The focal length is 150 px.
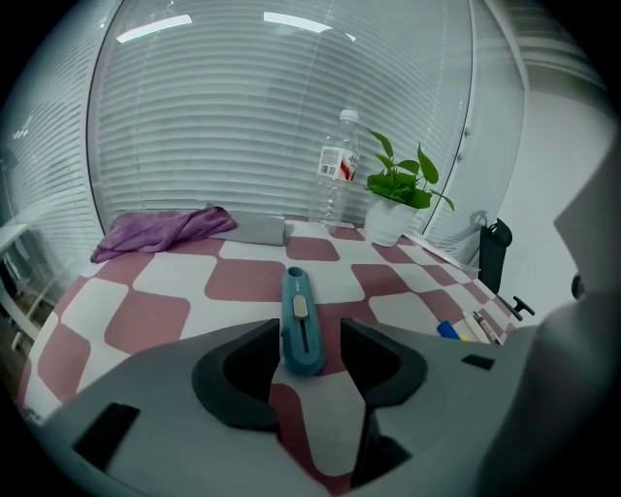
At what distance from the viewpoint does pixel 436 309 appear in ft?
0.53

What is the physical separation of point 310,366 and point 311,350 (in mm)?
11

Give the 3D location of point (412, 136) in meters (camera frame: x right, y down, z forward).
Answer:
(0.285, -0.317, 0.306)

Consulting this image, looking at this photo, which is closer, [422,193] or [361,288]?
[361,288]

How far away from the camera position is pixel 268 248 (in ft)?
0.69

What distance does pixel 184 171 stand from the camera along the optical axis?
0.24 metres

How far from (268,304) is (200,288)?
7.3cm

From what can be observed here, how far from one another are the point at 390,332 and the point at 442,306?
0.19 meters

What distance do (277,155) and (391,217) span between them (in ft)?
0.88

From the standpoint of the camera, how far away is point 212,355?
0.05 metres

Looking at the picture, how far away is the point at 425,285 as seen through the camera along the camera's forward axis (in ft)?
0.68

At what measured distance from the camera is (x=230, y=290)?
0.442ft

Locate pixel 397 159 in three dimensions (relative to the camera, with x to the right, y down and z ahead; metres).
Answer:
(0.238, -0.248, 0.339)

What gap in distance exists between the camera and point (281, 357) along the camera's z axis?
0.09 metres

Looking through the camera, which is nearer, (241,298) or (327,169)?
(241,298)

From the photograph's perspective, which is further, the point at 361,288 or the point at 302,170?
the point at 302,170

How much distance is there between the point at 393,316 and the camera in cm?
14.4

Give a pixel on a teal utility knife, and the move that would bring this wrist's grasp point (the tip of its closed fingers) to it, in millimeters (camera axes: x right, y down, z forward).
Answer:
[301,319], offset (-17, 6, 3)
